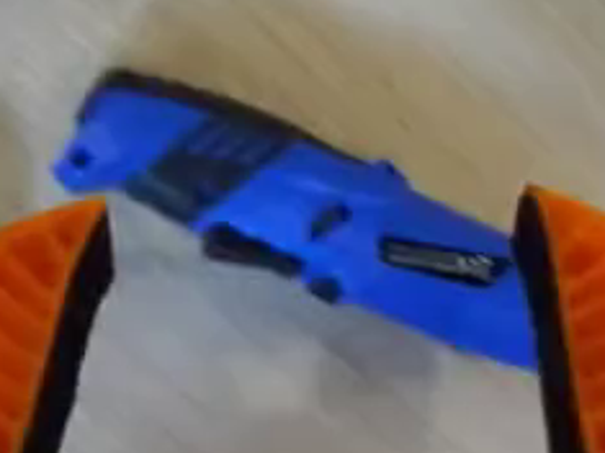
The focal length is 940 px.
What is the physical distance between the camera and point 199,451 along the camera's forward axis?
339 mm

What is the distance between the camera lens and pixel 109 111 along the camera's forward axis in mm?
298

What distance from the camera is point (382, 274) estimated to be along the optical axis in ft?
1.055

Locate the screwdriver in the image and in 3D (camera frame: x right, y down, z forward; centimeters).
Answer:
(297,217), at (-0.2, -0.3, 31.4)

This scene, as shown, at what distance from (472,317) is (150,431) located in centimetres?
11.9

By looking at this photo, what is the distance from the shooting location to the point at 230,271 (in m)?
0.346

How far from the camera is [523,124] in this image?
0.392 metres

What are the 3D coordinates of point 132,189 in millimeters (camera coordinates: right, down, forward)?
(-56, -12, 309)

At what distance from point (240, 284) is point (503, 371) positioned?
0.115 meters

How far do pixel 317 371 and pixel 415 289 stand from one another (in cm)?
5.6

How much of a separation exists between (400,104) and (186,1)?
93 millimetres

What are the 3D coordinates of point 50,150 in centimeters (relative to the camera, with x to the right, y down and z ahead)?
(-8.8, -2.7, 32.5)

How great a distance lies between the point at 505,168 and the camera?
1.272ft

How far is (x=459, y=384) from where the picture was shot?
14.78 inches

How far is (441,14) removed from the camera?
1.250 feet
